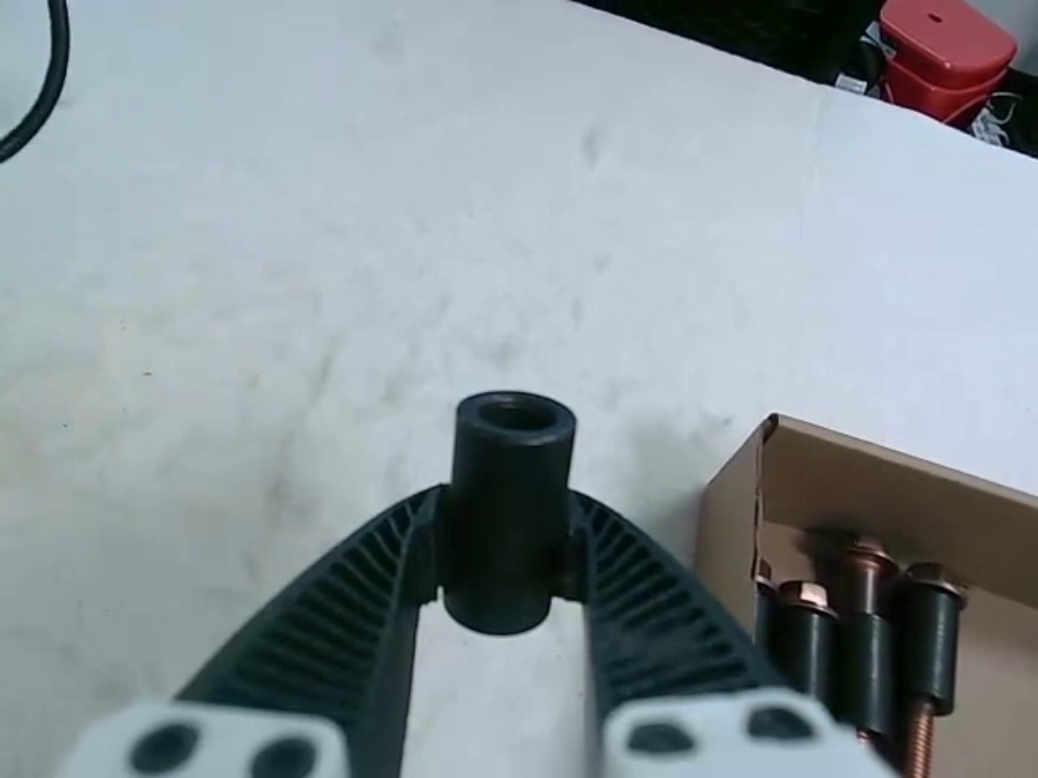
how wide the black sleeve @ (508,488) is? 24 mm
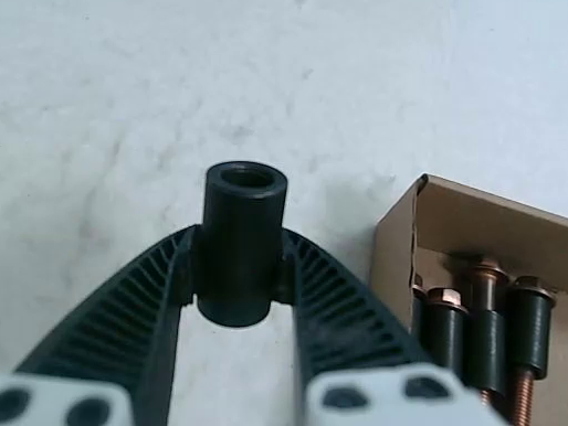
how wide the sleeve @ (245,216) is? 22 mm
